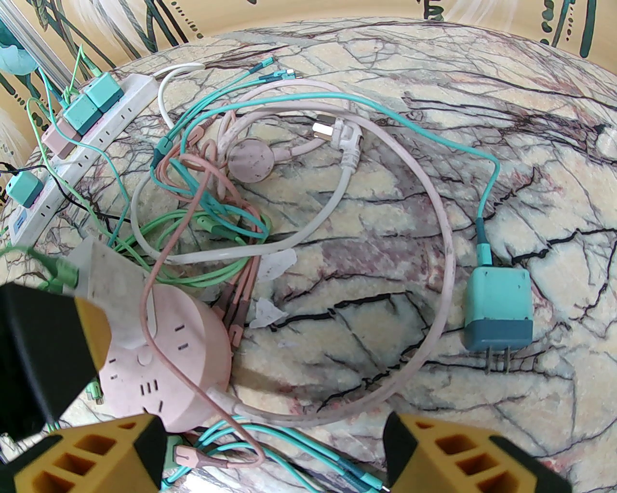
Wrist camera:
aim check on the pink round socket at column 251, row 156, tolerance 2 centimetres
No.

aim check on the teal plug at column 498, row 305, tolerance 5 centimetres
No.

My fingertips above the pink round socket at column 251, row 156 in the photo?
No.

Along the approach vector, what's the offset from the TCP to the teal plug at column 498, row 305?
5.6 centimetres.

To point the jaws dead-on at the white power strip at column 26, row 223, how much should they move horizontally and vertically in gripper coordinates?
Go 33.1 centimetres to the left and 3.2 centimetres down.

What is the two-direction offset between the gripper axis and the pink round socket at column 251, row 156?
To line the gripper up with the pink round socket at column 251, row 156 in its own frame, it should move 2.2 centimetres to the left and 3.7 centimetres up.

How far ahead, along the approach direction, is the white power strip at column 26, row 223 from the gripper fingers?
Roughly 24.5 centimetres ahead of the tips.

